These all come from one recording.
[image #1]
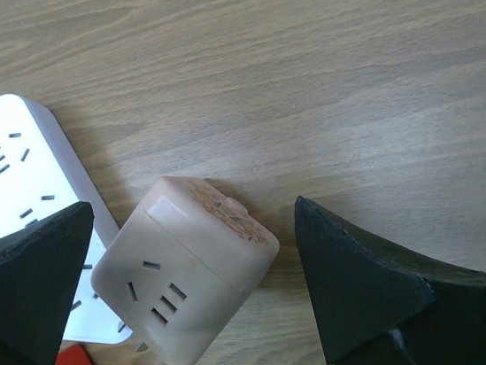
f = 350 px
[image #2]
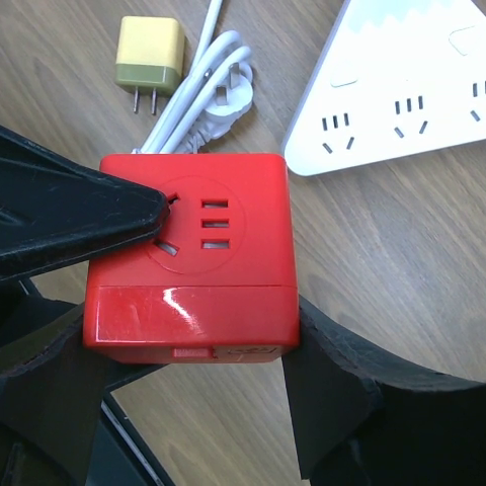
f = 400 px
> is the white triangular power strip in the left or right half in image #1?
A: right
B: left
B
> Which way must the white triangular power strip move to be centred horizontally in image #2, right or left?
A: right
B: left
B
